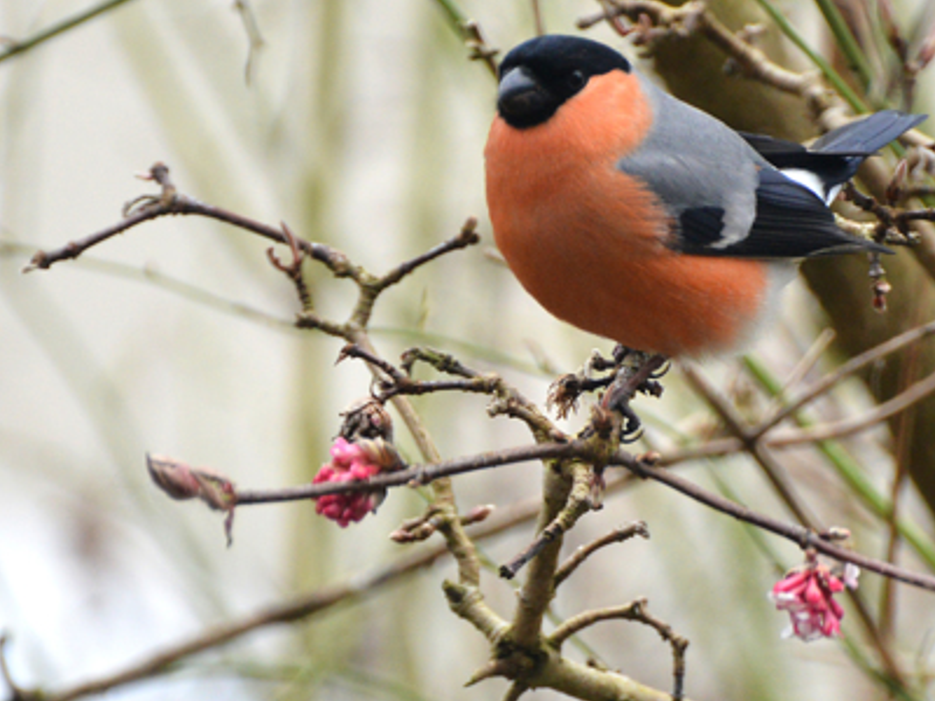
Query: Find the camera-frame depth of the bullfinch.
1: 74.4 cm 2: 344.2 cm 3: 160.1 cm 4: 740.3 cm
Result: 1: 74.4 cm
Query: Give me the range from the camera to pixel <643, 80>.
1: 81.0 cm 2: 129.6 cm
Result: 1: 81.0 cm
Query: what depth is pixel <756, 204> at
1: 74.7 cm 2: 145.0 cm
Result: 1: 74.7 cm
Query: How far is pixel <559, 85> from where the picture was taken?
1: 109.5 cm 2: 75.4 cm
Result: 2: 75.4 cm
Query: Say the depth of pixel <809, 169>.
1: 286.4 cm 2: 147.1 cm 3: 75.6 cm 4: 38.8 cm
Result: 3: 75.6 cm
